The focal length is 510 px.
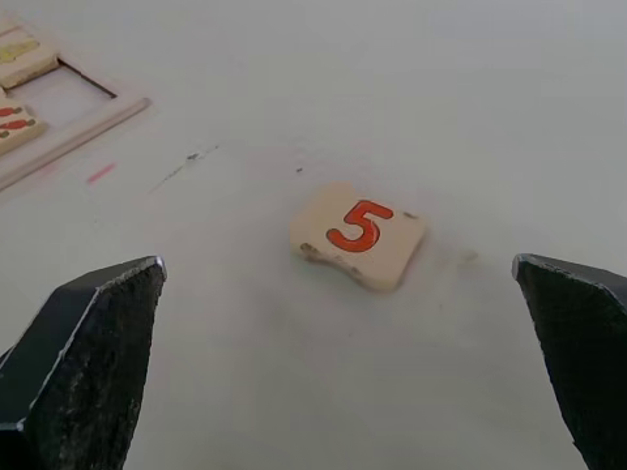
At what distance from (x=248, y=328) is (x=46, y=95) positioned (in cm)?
13.9

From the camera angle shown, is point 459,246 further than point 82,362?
Yes

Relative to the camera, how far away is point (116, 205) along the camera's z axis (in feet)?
0.530

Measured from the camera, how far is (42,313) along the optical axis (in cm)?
6.7

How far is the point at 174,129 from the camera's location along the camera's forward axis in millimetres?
186

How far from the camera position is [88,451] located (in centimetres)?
6.4

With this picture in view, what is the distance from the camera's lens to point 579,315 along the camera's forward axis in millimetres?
81

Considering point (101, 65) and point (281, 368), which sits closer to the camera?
point (281, 368)

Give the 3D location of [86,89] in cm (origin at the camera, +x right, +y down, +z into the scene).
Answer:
(-9.2, -5.9, 20.2)

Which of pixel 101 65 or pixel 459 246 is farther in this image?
pixel 101 65

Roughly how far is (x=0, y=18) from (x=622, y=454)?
28.7 centimetres

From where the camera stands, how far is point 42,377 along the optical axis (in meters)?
0.057

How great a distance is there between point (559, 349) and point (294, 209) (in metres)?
0.092

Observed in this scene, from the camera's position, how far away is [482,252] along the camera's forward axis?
15.0 cm

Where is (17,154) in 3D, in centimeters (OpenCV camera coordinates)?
(-10.5, -2.8, 17.5)

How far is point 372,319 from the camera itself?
0.443 ft

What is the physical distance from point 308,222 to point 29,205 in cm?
9.2

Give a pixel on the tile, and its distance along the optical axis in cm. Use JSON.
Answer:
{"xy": [358, 234], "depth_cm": 14.9}
